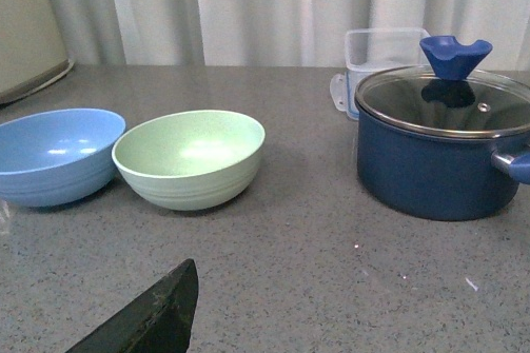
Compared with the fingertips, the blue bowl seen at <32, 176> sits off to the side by 9.5 inches left.
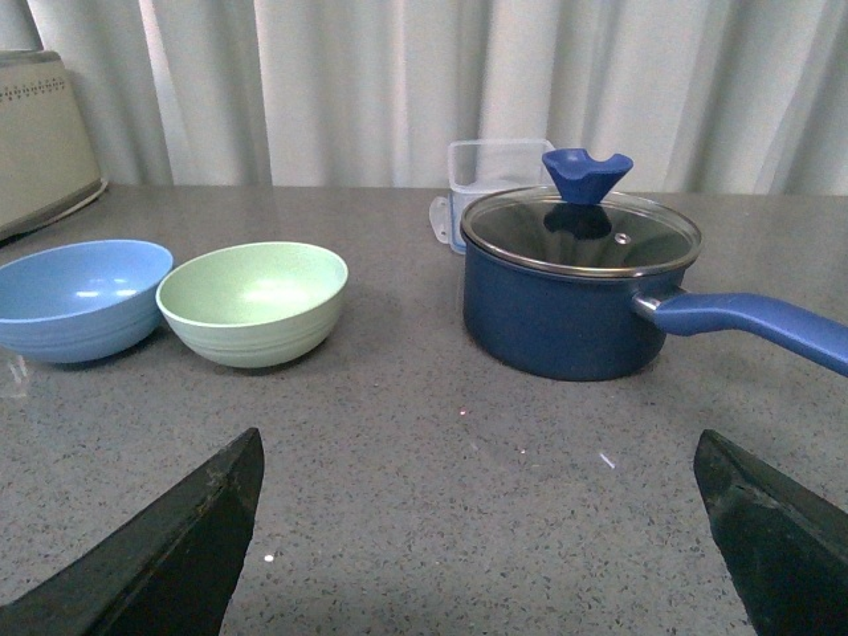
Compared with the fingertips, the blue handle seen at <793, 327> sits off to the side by 6.6 inches right.
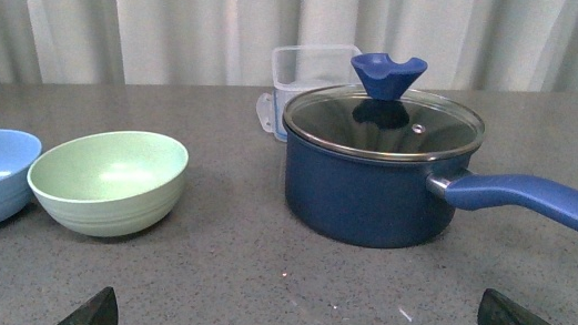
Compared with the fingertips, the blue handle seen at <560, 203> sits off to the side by 6.5 inches right.
